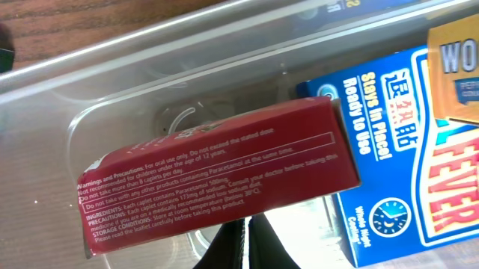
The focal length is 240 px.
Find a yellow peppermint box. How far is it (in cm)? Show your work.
Location: (453, 38)
Edge pixels: (453, 22), (453, 119)
Size in pixels = 119 − 22 = 97 px
Physical size ≈ 3.9 cm
Depth = focal length × physical size ÷ size in pixels = 240 × 3.9 ÷ 97 = 9.6 cm
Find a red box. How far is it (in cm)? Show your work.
Location: (253, 163)
Edge pixels: (80, 209), (342, 138)
Size in pixels = √((342 − 80)² + (209 − 138)²) = 271 px
Physical size ≈ 8.4 cm
Depth = focal length × physical size ÷ size in pixels = 240 × 8.4 ÷ 271 = 7.4 cm
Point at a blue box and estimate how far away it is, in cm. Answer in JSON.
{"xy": [409, 213], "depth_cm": 12.0}
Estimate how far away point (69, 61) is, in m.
0.142
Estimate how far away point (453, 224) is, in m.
0.122
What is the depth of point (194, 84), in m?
0.143
